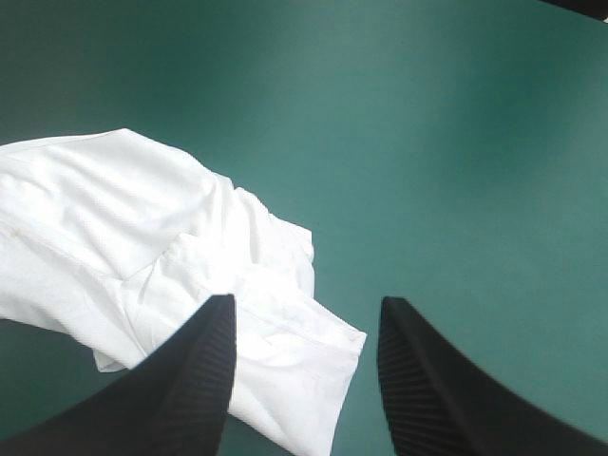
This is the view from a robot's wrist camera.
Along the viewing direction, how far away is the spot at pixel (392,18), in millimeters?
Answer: 563
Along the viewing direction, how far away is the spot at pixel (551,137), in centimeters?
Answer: 52.6
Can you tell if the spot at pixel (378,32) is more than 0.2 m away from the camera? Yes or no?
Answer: yes
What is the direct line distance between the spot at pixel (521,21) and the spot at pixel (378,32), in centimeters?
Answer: 18.8
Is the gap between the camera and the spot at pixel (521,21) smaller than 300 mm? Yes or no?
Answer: no
